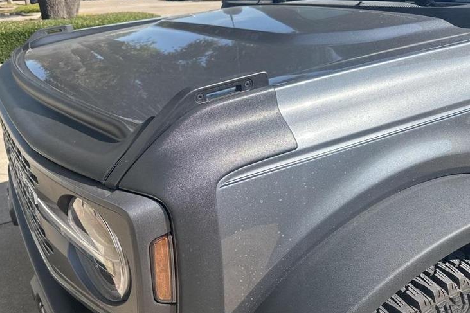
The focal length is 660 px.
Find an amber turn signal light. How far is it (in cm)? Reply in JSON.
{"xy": [162, 269], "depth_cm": 130.3}
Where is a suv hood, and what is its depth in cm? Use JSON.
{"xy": [173, 63], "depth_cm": 174.2}
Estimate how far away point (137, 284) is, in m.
1.310
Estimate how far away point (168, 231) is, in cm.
127.2
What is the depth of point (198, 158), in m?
1.275
